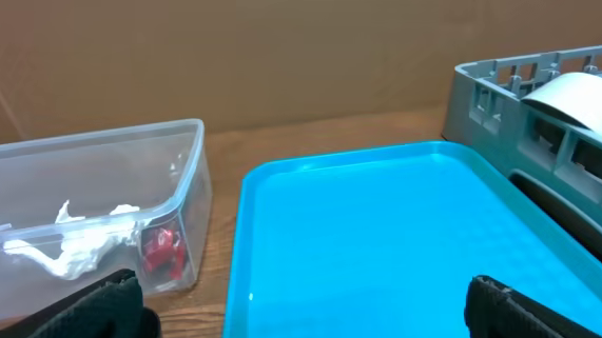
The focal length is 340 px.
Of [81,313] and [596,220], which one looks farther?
[596,220]

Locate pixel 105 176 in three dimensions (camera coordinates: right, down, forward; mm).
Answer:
(-238, 9, 419)

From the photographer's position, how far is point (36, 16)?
52.0 cm

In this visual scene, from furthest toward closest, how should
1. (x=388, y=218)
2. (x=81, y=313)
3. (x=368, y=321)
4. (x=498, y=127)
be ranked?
(x=498, y=127) > (x=388, y=218) > (x=368, y=321) > (x=81, y=313)

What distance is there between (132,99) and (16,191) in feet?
0.771

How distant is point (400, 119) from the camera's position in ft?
1.929

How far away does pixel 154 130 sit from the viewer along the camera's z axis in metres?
0.398

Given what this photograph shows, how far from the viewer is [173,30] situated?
53.7 centimetres

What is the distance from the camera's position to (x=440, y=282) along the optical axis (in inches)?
11.27

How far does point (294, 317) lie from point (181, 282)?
10.5 cm

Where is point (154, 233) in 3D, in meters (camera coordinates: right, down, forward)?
(-0.112, 0.049, 0.262)

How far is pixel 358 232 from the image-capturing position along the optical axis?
1.148 ft

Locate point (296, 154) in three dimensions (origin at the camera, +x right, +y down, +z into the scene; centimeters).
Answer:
(-0.6, -2.2, 51.6)

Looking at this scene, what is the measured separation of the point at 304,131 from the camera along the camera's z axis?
1.919 ft

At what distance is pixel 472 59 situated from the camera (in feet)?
1.937

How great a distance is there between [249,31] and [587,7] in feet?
1.853

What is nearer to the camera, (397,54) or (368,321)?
(368,321)

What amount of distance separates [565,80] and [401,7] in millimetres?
298

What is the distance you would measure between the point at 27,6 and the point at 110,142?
30.6 centimetres

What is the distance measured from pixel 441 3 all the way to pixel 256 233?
465mm

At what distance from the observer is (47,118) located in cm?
59.9

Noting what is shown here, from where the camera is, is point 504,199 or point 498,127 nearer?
point 504,199

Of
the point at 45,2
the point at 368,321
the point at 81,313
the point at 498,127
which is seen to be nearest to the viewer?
the point at 81,313
